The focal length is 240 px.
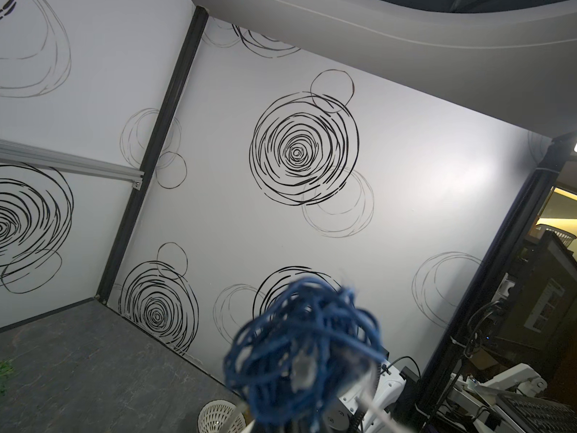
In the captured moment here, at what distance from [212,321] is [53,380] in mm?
368

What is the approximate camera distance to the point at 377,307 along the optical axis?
0.665 m

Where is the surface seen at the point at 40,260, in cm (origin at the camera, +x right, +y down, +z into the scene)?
(-64.7, 10.7, 63.1)

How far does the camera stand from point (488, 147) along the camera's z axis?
60.9cm

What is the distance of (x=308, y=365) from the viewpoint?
61 millimetres

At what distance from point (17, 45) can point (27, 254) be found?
0.440 meters

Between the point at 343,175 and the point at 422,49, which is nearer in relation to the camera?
the point at 422,49

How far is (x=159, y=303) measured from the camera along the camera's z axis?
81.9 cm

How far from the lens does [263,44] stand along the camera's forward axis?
0.736 meters

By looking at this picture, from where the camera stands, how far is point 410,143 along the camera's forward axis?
25.43 inches

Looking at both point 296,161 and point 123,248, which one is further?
point 123,248

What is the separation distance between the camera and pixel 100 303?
31.39 inches

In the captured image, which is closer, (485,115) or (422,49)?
(422,49)

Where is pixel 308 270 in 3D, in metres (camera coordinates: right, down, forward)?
(0.057, 0.148, 0.706)

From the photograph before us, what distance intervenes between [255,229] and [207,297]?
266 mm

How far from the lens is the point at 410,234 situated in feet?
2.119

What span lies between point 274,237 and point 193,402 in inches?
17.85

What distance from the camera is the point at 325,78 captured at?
696 millimetres

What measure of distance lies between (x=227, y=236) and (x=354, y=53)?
1.956 feet

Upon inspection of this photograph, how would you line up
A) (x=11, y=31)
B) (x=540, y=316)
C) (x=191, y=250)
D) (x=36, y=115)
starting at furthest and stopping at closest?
(x=191, y=250), (x=540, y=316), (x=36, y=115), (x=11, y=31)

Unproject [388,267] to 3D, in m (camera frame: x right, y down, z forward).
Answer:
(0.270, 0.131, 0.658)

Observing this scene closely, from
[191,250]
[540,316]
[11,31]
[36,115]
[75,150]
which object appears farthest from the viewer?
[191,250]

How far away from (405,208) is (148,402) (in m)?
0.781
